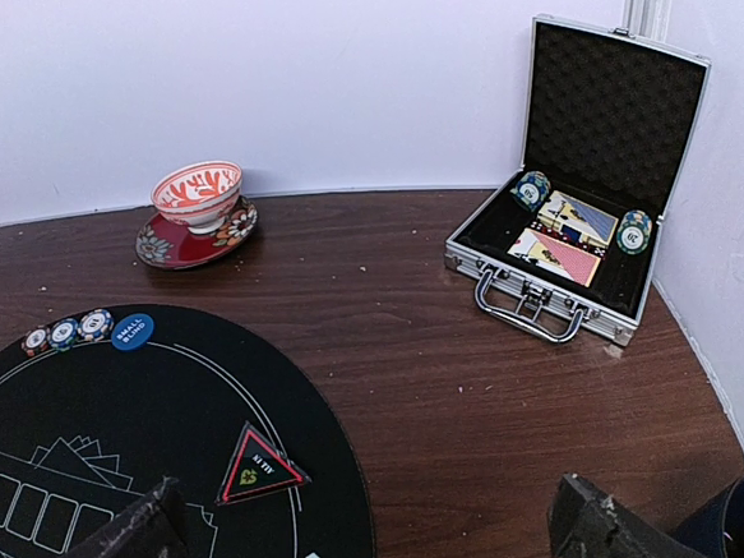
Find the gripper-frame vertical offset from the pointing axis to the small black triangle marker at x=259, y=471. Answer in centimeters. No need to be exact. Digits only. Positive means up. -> -15
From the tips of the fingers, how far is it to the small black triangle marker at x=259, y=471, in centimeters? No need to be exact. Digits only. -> 22
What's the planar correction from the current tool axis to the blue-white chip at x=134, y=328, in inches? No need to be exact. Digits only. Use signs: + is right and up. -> -9, -4
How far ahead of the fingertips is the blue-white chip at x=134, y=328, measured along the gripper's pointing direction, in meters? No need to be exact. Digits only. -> 0.27
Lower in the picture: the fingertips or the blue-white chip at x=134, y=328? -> the fingertips
